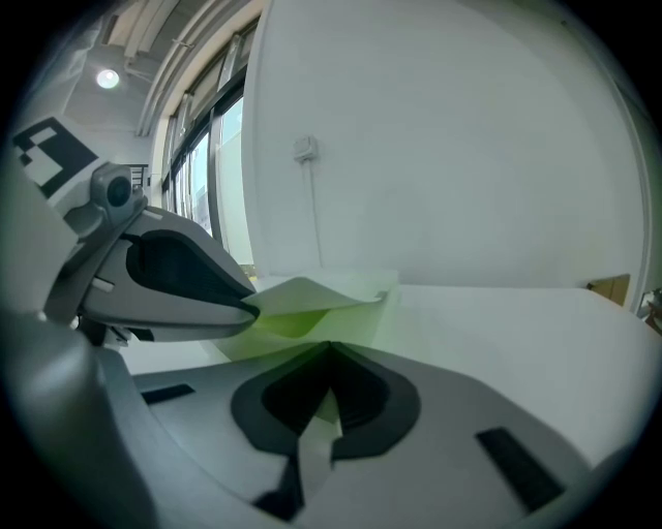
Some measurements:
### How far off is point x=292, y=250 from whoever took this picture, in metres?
0.632

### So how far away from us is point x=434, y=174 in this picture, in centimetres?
36.9

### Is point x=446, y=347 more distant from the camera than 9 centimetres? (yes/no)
Yes

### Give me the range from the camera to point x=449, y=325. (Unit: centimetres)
21.4

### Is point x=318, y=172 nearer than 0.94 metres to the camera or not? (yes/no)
Yes

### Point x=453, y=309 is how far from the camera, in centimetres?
25.2

